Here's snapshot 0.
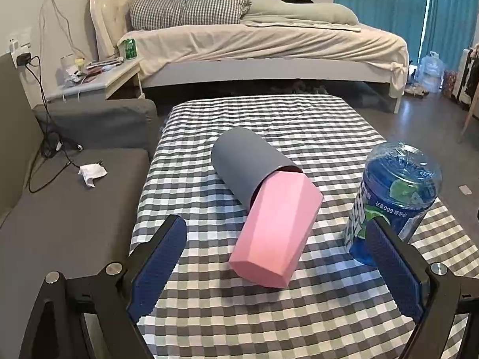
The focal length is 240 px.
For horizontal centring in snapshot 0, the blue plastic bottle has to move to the left.
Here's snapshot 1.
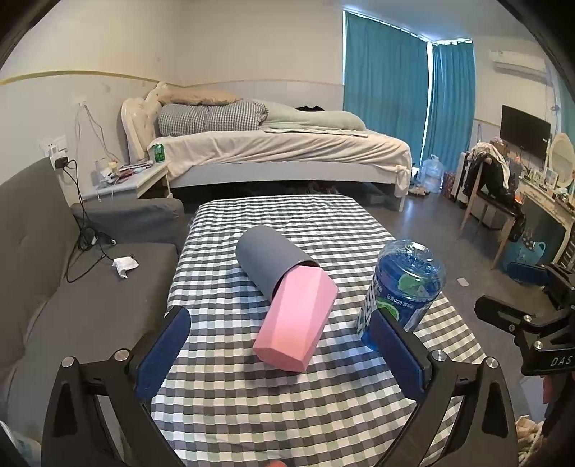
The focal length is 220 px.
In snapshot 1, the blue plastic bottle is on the right.
